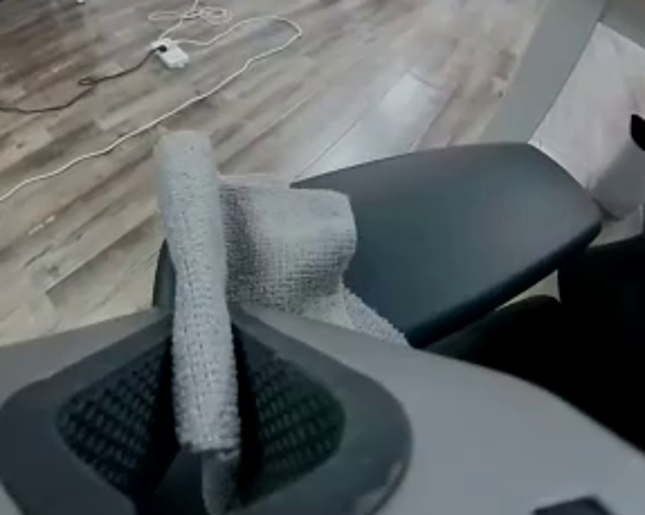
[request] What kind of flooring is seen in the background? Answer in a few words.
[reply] Wood-look plank flooring
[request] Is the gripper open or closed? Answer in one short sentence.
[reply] The gripper is closed on the grey fabric.
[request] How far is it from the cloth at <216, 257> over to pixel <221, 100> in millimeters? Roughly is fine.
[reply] The segment joining the cloth at <216, 257> and pixel <221, 100> has a length of 1131 mm.
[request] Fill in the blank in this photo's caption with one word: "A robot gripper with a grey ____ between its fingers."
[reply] cloth
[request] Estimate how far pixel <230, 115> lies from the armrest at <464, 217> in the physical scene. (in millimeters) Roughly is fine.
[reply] Between the armrest at <464, 217> and pixel <230, 115>, the distance is 1031 mm.
